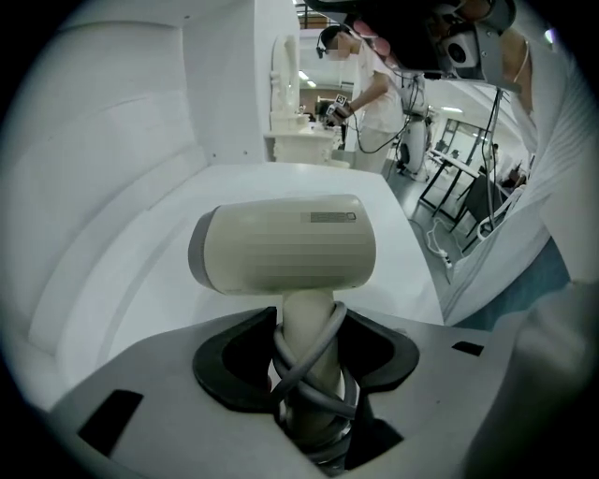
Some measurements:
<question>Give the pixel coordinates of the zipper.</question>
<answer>I can't spot any zipper.</answer>
